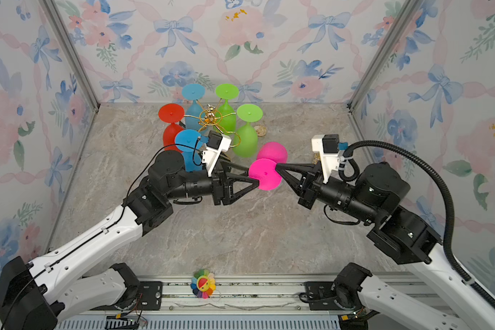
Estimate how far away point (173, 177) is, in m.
0.514
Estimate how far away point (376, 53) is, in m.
1.059
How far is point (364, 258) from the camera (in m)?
0.825
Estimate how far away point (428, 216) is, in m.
0.842
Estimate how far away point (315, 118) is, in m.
1.190
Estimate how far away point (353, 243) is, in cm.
85.2
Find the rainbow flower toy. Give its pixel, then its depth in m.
(203, 284), 0.768 m
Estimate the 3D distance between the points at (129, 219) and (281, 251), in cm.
54.4
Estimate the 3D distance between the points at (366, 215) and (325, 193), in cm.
7.6
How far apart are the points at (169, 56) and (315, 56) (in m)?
0.582
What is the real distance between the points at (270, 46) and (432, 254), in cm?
81.5
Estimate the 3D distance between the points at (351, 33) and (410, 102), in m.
0.323
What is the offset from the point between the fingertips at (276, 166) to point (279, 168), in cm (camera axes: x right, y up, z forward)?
0.3, -0.4, -0.6
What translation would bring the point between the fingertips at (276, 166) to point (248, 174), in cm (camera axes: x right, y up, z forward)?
-5.9, -2.2, 3.0
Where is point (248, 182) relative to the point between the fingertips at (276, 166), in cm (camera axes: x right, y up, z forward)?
-6.8, -3.0, -2.7
